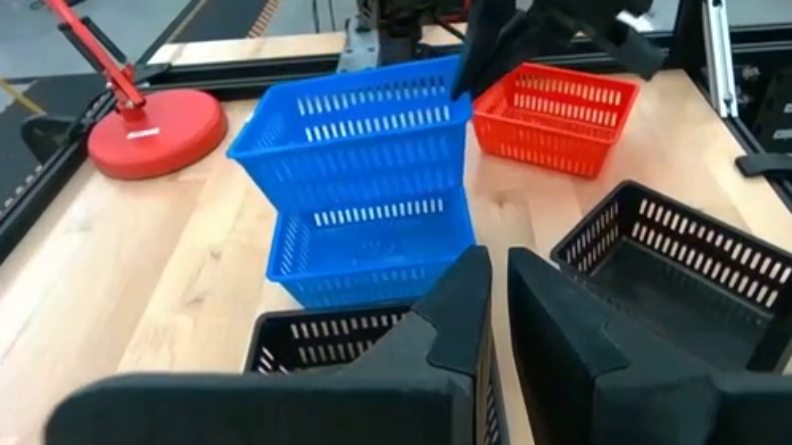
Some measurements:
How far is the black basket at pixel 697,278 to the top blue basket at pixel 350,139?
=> 29.1 centimeters.
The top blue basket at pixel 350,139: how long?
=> 14.5 centimeters.
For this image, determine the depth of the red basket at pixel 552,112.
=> 57.7 centimeters.
